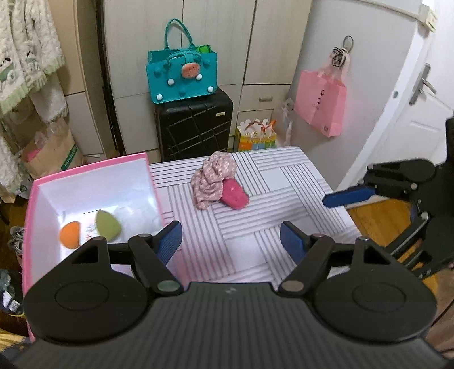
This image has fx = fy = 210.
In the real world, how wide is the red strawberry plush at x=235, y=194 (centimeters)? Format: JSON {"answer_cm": 5.8}
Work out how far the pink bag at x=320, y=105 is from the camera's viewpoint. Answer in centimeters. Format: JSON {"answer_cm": 93.8}
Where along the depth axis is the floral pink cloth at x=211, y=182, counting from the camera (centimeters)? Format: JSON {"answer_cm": 34.9}
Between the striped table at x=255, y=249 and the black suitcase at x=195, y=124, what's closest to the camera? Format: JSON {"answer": "striped table"}
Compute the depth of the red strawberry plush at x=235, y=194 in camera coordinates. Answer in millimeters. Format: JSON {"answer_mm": 361}
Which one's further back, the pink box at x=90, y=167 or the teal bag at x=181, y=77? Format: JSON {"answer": "teal bag"}
